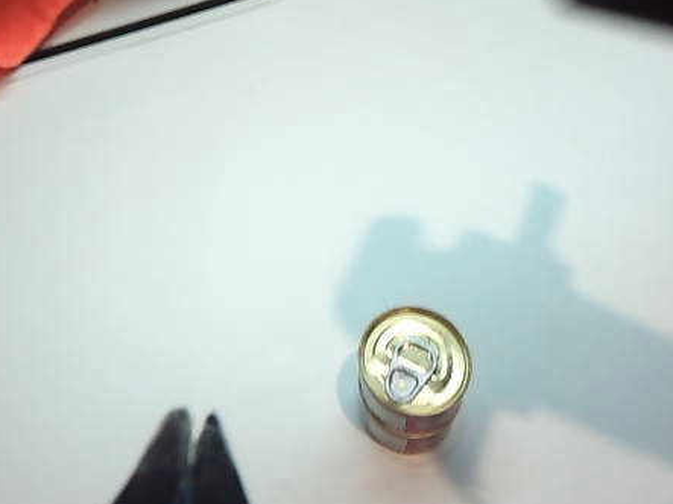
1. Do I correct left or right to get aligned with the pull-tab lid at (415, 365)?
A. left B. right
B
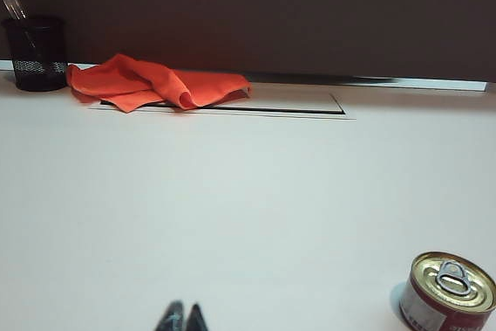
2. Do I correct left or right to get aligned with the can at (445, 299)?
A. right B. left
A
